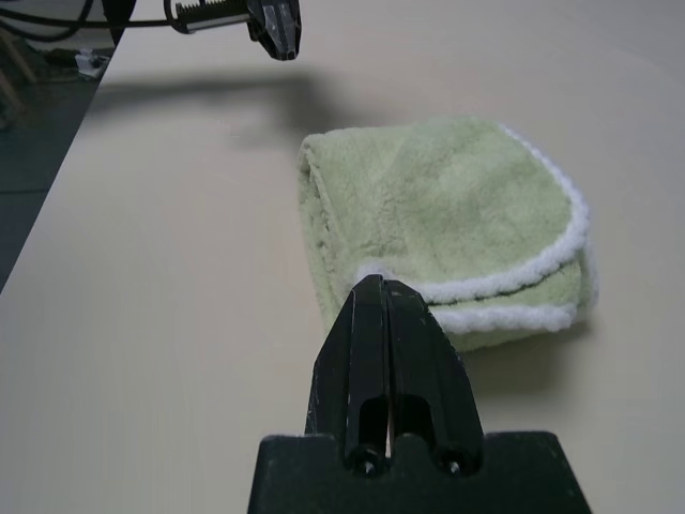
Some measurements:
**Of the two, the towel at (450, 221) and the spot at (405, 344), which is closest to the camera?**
the spot at (405, 344)

